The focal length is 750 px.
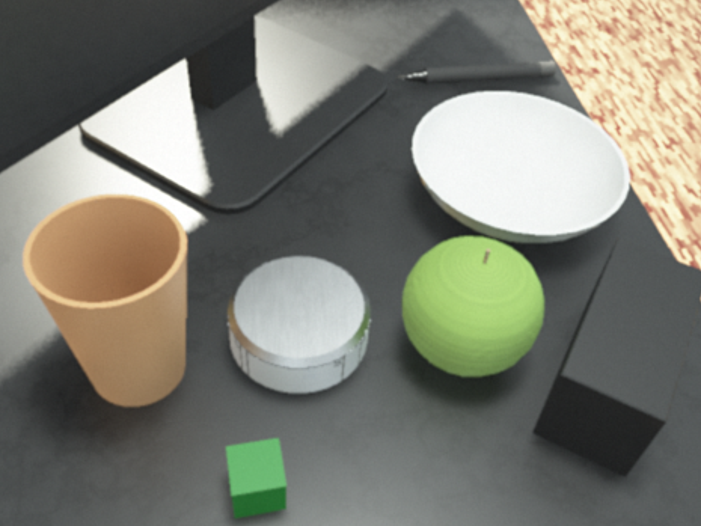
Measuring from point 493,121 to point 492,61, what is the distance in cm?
12.4

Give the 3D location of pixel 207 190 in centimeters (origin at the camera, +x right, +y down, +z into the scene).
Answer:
(-10.3, -5.2, 54.3)

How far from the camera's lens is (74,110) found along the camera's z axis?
0.468 m

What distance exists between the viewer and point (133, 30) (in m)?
0.479

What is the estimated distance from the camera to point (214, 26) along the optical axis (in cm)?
54.3

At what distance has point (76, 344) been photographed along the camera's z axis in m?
0.383

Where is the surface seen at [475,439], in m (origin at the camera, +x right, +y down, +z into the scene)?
(0.073, 0.102, 0.431)

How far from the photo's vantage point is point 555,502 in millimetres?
408

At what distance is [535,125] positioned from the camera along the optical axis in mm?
599

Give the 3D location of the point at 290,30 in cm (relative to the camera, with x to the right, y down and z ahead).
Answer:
(-5.5, -21.3, 69.2)

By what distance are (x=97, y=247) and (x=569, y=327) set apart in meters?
0.298

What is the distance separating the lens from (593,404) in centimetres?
39.2

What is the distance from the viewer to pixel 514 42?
722mm

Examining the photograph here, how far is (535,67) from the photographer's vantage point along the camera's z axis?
2.213ft

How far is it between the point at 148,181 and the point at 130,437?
8.38 inches
